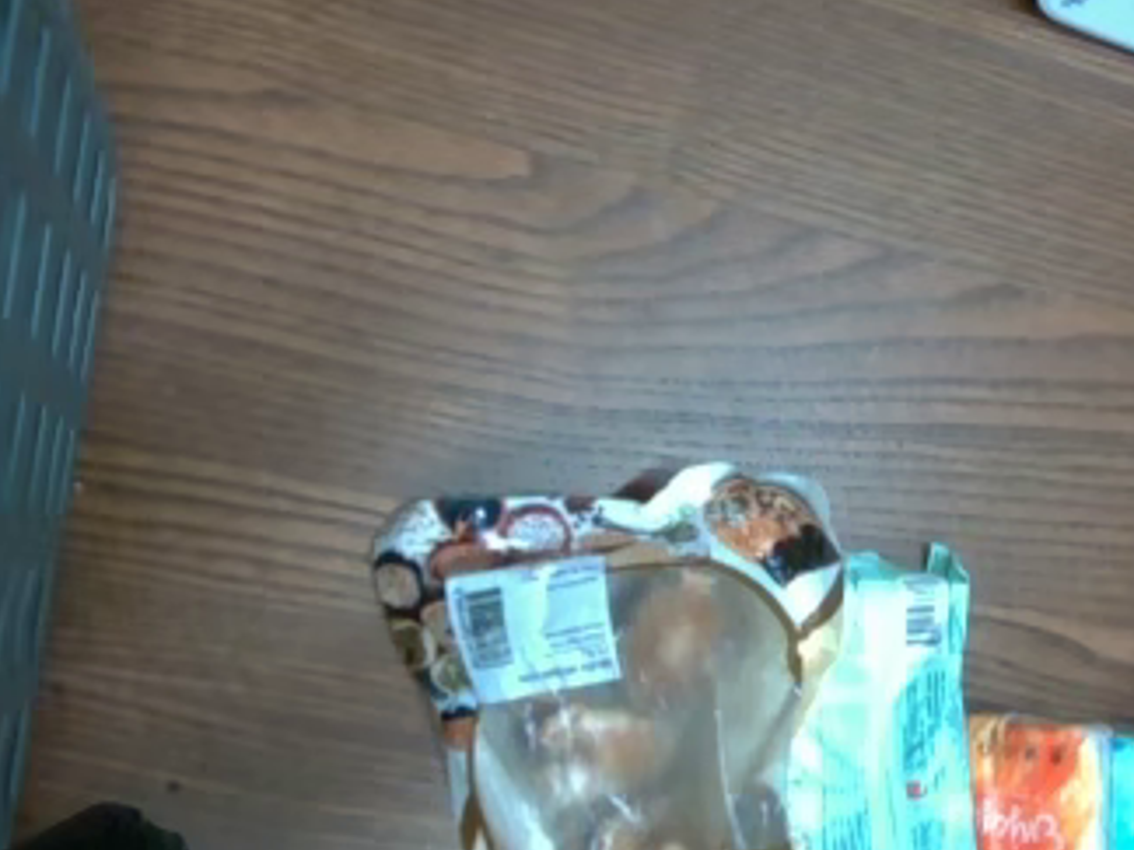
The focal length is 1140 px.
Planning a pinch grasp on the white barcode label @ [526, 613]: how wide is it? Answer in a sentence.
The physical width of the white barcode label @ [526, 613] comes out to 4.8cm.
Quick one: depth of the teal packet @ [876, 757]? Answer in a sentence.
From the viewpoint of this photo, the teal packet @ [876, 757] is 37.5cm away.
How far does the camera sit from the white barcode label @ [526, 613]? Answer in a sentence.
The range from the camera to the white barcode label @ [526, 613] is 33.8cm.
